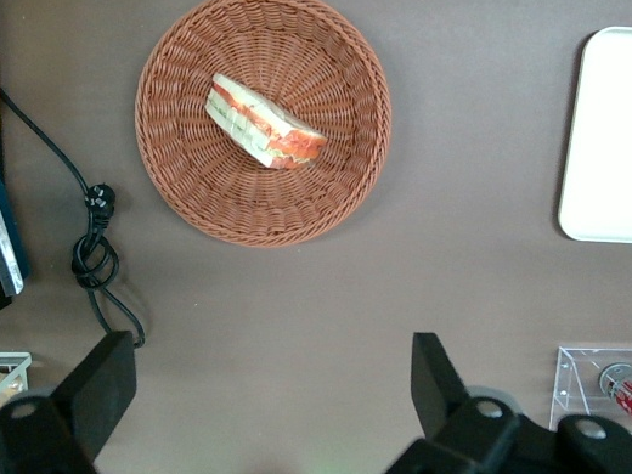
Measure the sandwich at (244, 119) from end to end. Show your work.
Real span ≈ 14.3 cm
Edges: (208, 95), (310, 162)
Span in the image = √((310 - 208)² + (162 - 95)²) = 122 px
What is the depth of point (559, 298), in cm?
62.8
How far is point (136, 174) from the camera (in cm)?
60.6
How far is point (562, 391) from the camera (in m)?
0.651
